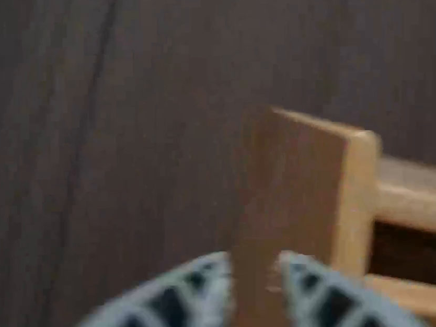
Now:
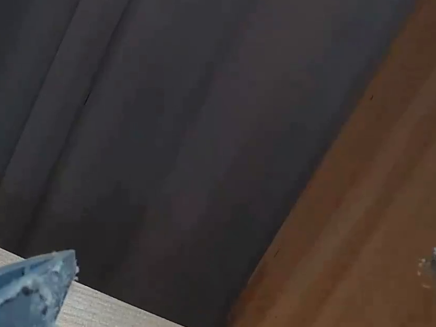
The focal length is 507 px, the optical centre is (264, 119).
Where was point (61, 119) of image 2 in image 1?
[32, 306]
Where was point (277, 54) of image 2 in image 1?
[209, 199]
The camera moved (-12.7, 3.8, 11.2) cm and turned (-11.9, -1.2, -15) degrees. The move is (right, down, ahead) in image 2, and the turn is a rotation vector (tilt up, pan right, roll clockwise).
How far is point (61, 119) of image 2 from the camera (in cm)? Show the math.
Match in image 1: (32, 306)
Lens distortion: too large to triangulate
Depth ≈ 93.6 cm
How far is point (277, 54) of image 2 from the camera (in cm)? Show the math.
Match in image 1: (209, 199)
Lens distortion: small
Corrected for the turn = (209, 199) rotated by (11.9, 1.2, 15) degrees = (215, 79)
Shift in x = 215 − 277 = -62 px
Pixels from centre = 215 − 264 = -49 px
Depth = (focal length × move right − pixels from centre × move ahead) / shift = (507 × (-12.7) − (-49) × 11.2) / (-62) = (-6438.9 − (-548.8)) / (-62) = -5890.1 / (-62) = 95.0 cm
